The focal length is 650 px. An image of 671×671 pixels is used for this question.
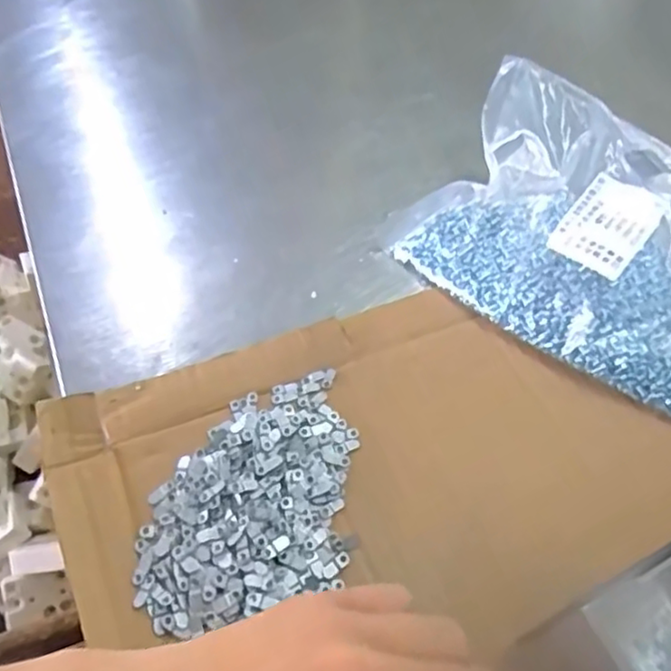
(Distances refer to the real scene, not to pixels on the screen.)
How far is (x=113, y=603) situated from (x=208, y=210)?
227 mm

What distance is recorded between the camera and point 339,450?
298 mm

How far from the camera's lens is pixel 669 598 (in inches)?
7.66

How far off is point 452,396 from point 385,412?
0.037 meters

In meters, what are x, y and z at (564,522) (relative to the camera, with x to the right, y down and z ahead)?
(0.107, 0.087, 0.300)

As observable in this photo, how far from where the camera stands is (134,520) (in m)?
0.275

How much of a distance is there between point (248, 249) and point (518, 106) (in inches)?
7.16

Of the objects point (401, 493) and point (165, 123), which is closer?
point (401, 493)

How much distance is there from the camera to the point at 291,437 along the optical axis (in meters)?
0.298

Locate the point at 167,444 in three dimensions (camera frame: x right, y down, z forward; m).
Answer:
(-0.076, 0.049, 0.297)

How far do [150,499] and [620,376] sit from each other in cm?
22.8

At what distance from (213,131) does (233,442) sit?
9.11 inches

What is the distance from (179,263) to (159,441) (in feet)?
0.390

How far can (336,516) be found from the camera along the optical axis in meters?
0.280

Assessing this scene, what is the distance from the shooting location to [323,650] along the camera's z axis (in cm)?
18.9

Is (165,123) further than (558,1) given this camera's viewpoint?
No

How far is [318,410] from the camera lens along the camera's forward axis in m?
0.309

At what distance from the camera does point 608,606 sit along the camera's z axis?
0.193 m

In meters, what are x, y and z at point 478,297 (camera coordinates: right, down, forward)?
(0.077, -0.021, 0.347)

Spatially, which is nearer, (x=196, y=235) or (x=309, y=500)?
(x=309, y=500)

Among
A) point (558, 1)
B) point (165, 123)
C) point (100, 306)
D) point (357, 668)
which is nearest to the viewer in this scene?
point (357, 668)

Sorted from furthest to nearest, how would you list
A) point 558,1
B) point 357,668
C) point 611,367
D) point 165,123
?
point 558,1
point 165,123
point 611,367
point 357,668

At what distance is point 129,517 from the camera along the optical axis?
275 millimetres
